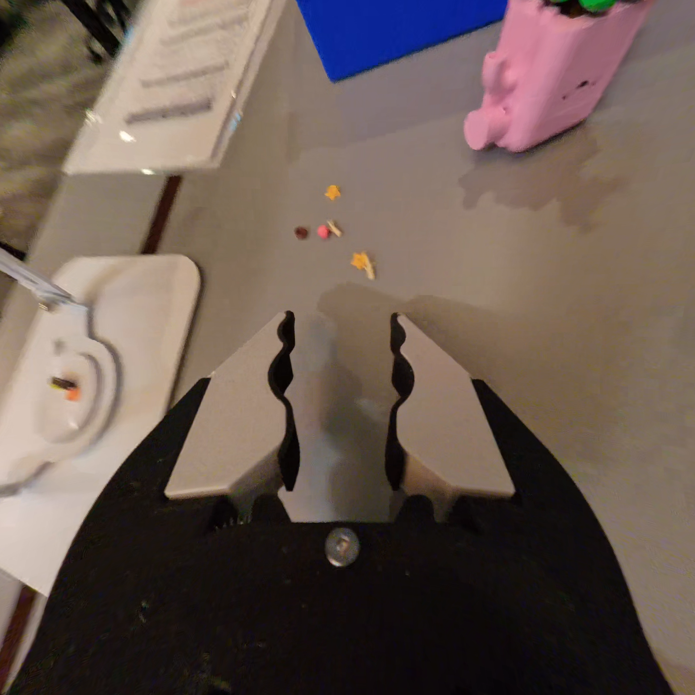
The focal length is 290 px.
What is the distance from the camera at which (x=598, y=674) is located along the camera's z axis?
0.038m

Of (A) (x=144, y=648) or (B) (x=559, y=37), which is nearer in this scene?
(A) (x=144, y=648)

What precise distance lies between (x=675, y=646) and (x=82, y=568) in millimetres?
171

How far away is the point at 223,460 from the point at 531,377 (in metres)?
0.126

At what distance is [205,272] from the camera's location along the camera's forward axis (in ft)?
0.683

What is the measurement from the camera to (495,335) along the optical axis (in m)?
0.138

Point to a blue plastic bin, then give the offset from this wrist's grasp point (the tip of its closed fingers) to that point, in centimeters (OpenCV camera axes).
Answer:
(383, 34), offset (2.3, -18.5, 3.3)

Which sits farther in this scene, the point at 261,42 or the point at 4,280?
the point at 4,280

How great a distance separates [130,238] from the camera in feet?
0.803

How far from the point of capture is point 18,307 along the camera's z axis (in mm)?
271

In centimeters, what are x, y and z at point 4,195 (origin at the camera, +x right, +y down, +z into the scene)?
(-220.5, -97.6, 187.4)

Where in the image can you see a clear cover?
[161,101]

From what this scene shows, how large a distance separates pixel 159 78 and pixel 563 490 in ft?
1.476

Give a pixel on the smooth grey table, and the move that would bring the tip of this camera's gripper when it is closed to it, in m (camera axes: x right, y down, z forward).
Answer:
(489, 300), offset (0.069, -0.008, -0.010)

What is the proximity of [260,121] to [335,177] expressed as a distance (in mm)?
98

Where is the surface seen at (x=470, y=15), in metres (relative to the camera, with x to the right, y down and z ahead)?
(0.075, -0.204, 0.178)

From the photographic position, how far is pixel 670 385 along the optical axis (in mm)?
113

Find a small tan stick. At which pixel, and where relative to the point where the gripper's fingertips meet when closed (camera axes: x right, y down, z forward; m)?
(334, 227), offset (-0.008, -0.059, 0.025)

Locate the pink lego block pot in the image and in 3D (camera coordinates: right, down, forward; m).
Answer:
(552, 71), at (0.081, -0.108, 0.115)

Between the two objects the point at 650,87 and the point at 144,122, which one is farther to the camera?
the point at 144,122

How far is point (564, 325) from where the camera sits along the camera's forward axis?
0.130 m

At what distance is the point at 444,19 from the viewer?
0.590 feet
